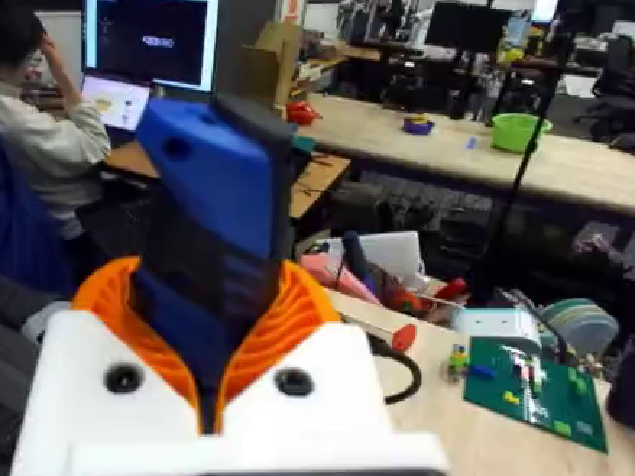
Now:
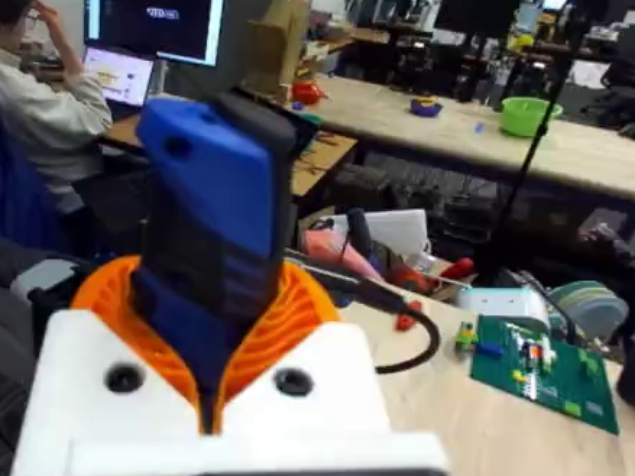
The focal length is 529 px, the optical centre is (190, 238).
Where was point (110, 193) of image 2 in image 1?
[111, 222]
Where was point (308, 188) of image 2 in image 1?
[305, 210]
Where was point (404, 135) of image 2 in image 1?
[397, 153]
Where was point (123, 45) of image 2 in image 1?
[120, 73]
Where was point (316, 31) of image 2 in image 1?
[308, 50]
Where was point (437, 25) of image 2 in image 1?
[428, 41]
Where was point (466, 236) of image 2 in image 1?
[463, 251]
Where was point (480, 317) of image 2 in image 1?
[473, 339]
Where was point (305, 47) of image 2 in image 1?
[298, 68]
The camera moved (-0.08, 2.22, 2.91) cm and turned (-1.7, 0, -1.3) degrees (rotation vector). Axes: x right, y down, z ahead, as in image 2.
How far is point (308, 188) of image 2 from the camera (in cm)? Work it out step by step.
Match in image 1: (305, 210)
Lens distortion: small
Without the rotation = (305, 210) rotated by (1.7, 0, 1.3) degrees = (306, 197)
Parallax in y = 197 - 188 = 9 px, too small to triangulate
Depth ~ 147.5 cm
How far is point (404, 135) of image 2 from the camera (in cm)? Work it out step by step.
Match in image 1: (397, 153)
Lens distortion: small
Without the rotation = (397, 153) rotated by (1.7, 0, 1.3) degrees = (400, 142)
Parallax in y = 142 - 135 = 7 px, too small to triangulate
Depth ~ 212.7 cm
